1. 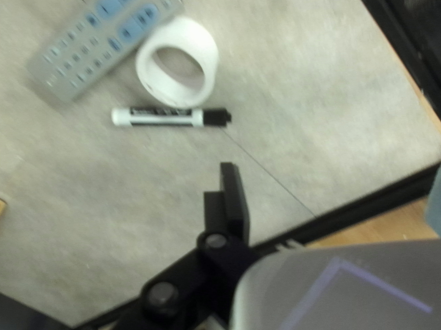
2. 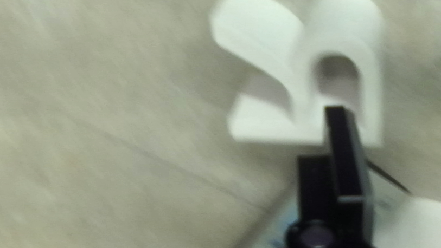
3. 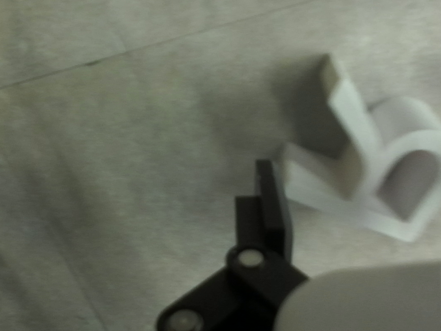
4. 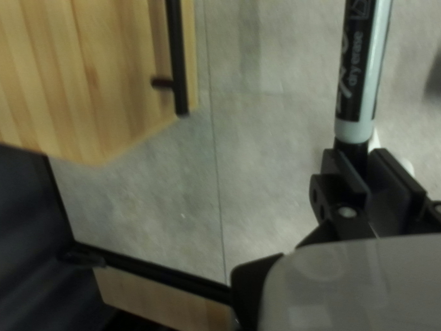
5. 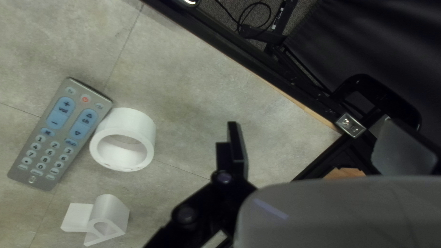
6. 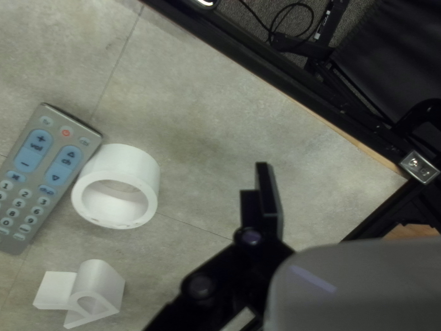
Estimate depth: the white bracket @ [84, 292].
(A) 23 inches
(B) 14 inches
B
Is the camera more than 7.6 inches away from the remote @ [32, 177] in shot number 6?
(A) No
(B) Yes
B
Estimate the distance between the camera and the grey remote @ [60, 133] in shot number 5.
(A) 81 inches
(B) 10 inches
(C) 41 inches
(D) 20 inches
B
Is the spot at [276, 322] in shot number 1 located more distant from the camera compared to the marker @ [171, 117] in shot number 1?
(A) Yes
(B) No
B
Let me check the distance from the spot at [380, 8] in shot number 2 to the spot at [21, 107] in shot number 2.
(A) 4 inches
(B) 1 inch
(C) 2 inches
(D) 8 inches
D
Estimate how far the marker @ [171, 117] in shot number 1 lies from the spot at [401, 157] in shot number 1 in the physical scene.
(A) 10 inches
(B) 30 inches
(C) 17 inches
A
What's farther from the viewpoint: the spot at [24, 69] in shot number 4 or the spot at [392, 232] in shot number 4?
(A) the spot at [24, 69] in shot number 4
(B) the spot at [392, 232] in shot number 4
A
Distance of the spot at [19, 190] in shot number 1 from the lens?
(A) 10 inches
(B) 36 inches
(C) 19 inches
C
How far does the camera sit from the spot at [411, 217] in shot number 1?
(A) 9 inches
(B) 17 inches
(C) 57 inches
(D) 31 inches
B
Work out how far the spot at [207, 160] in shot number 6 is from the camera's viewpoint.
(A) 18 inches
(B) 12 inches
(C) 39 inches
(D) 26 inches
B
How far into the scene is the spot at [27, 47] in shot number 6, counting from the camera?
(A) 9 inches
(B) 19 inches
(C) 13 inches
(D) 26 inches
A
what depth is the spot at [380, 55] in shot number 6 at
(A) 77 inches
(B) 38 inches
B
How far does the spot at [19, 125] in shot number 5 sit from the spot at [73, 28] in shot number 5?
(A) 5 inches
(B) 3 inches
A
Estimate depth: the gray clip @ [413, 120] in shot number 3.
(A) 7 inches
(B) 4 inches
A
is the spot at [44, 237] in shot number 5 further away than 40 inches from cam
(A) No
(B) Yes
A
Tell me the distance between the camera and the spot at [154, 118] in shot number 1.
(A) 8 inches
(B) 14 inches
B
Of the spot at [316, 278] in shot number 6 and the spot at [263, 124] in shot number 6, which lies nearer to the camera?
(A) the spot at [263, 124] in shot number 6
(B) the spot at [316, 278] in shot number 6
B
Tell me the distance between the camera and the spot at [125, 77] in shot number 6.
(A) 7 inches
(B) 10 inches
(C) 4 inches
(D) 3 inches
B
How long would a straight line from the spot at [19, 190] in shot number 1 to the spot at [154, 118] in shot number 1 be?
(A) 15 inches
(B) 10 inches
B
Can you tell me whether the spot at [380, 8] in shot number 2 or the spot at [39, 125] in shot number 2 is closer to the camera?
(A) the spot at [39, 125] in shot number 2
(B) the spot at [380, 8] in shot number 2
B
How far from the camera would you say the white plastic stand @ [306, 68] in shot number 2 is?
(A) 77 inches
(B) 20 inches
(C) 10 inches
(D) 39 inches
C
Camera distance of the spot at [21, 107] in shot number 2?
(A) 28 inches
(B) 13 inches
B
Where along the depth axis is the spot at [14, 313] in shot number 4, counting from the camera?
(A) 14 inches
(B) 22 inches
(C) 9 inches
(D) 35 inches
B
